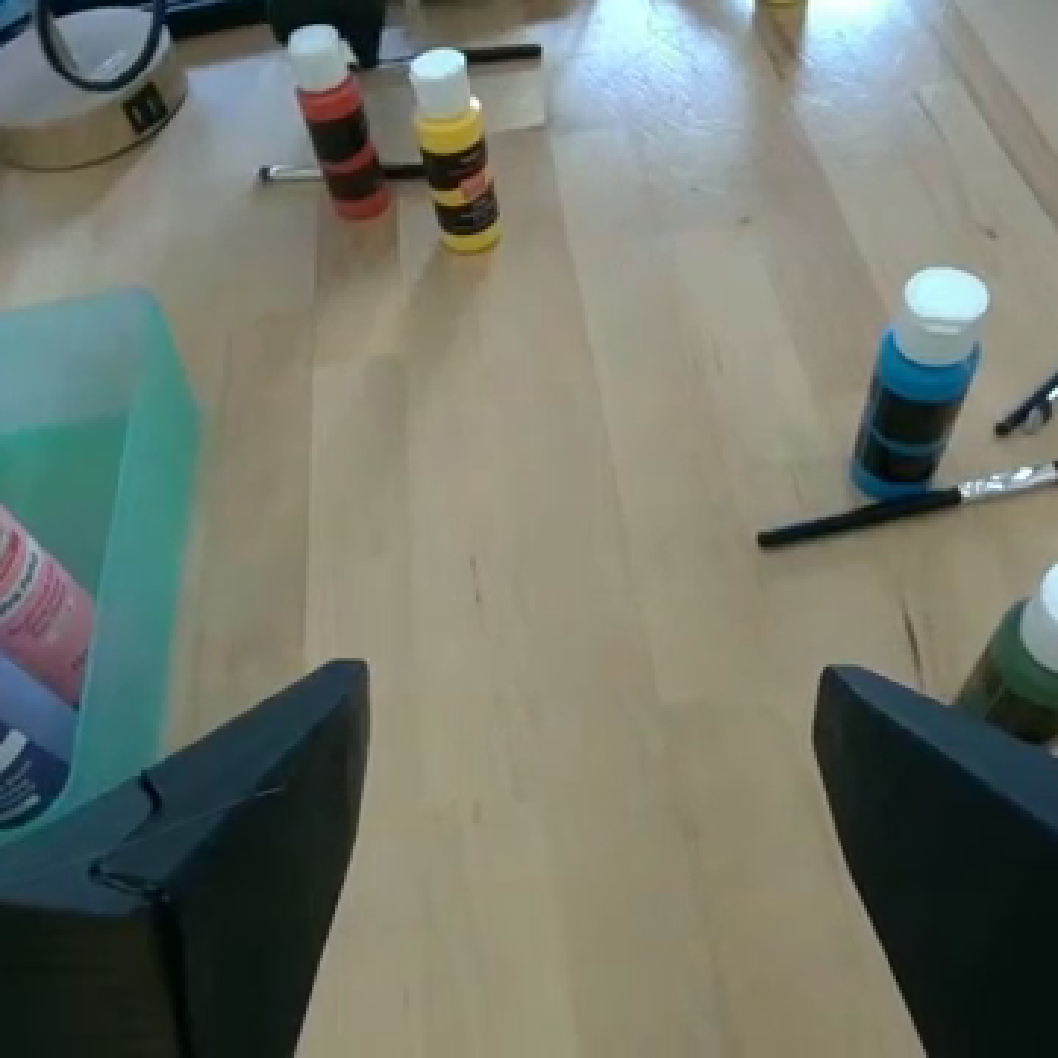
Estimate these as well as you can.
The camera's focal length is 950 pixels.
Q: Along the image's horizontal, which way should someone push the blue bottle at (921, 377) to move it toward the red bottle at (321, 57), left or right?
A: left
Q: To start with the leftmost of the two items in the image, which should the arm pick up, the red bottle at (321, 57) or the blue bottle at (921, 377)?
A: the red bottle
